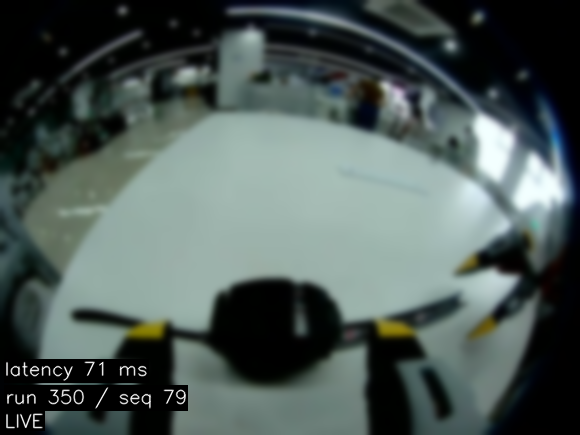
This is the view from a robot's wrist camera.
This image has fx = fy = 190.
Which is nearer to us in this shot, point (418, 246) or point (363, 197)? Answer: point (418, 246)
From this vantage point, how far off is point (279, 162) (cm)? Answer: approximately 40 centimetres
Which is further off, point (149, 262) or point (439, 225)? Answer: point (439, 225)
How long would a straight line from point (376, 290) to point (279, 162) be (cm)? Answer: approximately 31 centimetres
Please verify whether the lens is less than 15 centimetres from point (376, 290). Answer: no
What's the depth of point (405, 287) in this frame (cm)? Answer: approximately 20 centimetres
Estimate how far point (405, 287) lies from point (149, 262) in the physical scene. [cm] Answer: approximately 32 centimetres
